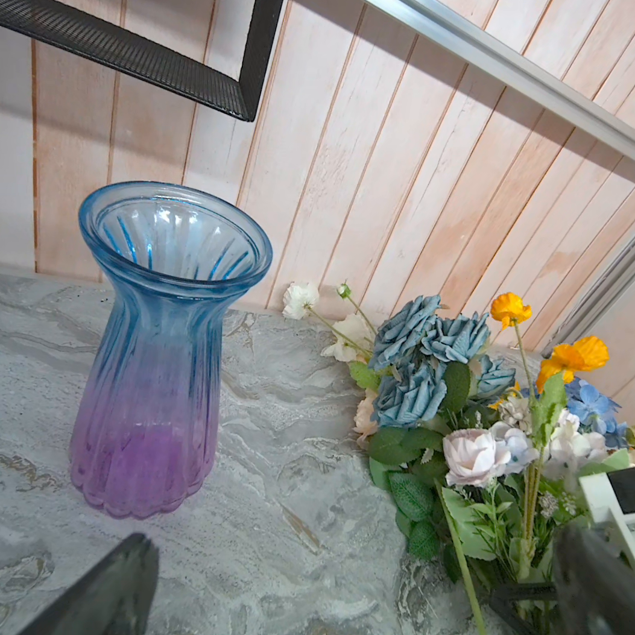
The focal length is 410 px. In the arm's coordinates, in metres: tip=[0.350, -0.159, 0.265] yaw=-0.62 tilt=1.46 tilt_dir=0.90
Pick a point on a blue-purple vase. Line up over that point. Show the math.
Blue-purple vase: pixel (159, 351)
Spot straight below the gripper: below the picture
Offset right in the picture ≈ -0.083 m
Offset up in the picture ≈ 0.141 m
Picture right, in the arm's axes = (cos(yaw), sin(yaw)) = (cos(-0.62), sin(-0.62)) = (0.814, -0.581)
Picture up, in the arm's axes = (-sin(yaw), cos(yaw)) = (0.581, 0.814)
Move = offset right · picture right + offset up · picture up = -0.083 · (0.814, -0.581) + 0.141 · (0.581, 0.814) = (0.014, 0.163) m
New position = tip + move = (0.350, -0.159) + (0.014, 0.163) = (0.364, 0.004) m
Distance to move = √(0.014² + 0.163²) = 0.164 m
Lined up before the move (within 0.02 m)? 0.164 ≥ 0.02, so no
